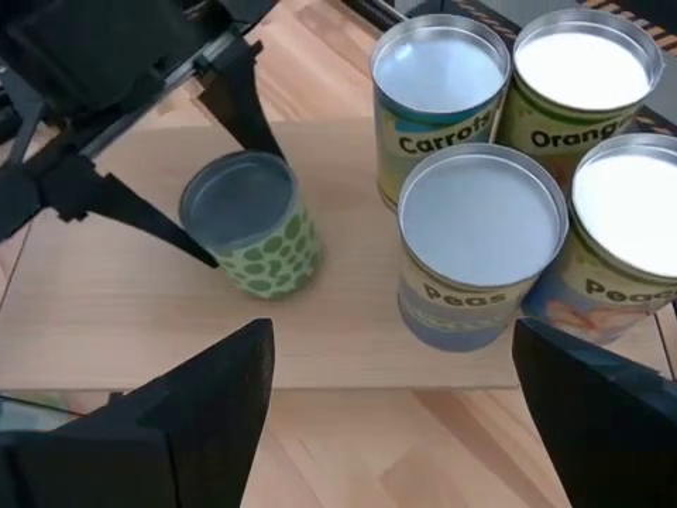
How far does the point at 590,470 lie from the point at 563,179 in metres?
0.201

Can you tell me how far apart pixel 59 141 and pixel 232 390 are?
0.186 m

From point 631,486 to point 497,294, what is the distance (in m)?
0.119

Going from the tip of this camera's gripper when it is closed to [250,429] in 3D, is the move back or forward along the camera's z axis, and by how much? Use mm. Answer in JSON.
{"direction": "back", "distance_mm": 21}

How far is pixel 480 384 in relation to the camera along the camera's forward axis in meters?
0.255

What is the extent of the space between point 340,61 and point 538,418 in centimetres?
56.4

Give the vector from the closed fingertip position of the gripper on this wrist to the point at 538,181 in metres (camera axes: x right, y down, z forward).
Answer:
(0.070, -0.050, 0.083)

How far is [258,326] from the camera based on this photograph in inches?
3.92

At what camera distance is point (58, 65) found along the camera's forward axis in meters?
0.170

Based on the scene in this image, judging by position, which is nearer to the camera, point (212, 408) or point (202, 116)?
point (212, 408)

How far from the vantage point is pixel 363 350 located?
271mm

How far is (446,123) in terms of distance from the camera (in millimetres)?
218

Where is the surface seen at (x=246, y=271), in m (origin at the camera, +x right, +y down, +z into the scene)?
(-0.051, 0.010, 0.255)

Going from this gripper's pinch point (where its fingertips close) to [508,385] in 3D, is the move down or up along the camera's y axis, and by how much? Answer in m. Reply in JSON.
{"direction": "down", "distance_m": 0.055}

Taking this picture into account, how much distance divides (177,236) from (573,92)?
210 mm

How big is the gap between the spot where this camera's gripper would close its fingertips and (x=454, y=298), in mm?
90

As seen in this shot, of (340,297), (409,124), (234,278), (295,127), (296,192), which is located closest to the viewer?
(409,124)

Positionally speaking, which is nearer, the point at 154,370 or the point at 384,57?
the point at 384,57

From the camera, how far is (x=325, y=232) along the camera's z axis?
308 mm

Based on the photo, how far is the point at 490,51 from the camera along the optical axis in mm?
228

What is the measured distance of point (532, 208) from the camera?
0.187 meters

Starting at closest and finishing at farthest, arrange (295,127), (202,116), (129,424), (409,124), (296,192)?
(129,424) < (409,124) < (296,192) < (295,127) < (202,116)

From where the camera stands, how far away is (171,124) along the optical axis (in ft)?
1.858

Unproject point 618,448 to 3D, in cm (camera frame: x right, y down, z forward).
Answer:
(4.4, 3.1, 6.9)

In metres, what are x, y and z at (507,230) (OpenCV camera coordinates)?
(0.069, -0.010, 0.184)

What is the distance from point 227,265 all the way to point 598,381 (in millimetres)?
206

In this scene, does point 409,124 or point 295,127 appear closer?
point 409,124
